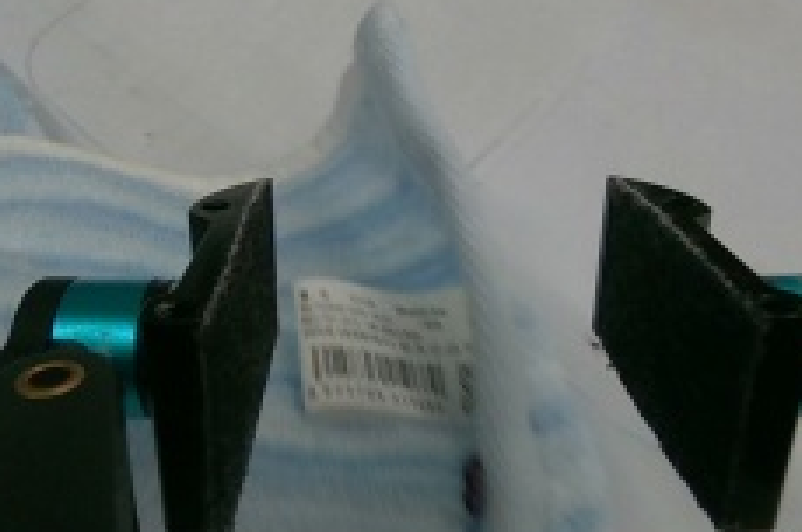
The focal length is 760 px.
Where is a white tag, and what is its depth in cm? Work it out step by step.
Location: (383, 341)
Edge pixels: (299, 343), (470, 354)
Span in pixels = √((470 - 299)² + (354 - 343)²) = 171 px
Real span ≈ 3.6 cm
Distance from the camera = focal length · real span / span in pixels = 760 · 3.6 / 171 = 16.0 cm
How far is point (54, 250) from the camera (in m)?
0.184
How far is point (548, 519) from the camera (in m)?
0.144
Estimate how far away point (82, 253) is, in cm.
18.4
